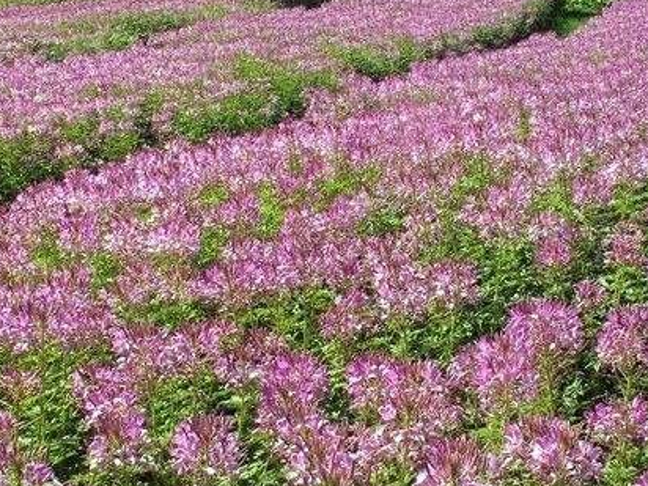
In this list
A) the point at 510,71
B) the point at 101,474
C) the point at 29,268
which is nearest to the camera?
the point at 101,474

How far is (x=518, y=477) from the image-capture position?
131 inches

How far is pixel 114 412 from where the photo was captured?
3.60 meters

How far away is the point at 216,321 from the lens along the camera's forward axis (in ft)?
15.0

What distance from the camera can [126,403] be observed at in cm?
370

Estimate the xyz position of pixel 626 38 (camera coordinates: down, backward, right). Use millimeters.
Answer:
(-3399, -15932, 5030)

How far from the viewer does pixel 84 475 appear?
3667 millimetres

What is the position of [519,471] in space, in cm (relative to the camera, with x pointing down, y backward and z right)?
(78, -330, 67)

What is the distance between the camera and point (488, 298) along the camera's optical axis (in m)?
5.55

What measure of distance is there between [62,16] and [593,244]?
19478 millimetres

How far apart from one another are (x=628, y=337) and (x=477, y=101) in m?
6.44

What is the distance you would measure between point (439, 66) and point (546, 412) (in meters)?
10.4

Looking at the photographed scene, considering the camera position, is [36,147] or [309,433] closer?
[309,433]

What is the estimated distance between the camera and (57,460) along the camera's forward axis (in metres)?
3.99

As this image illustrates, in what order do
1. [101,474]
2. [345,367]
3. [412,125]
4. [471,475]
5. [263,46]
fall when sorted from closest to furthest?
[471,475]
[101,474]
[345,367]
[412,125]
[263,46]

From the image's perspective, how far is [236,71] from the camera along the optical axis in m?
13.6

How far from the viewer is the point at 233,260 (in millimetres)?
5262

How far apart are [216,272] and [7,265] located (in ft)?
4.68

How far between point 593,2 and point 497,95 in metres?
28.4

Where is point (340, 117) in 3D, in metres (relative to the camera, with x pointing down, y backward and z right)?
(-1.42, -10.93, 0.19)

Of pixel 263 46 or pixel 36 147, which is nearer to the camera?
pixel 36 147

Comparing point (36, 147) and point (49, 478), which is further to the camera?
point (36, 147)

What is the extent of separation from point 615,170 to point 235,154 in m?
3.21
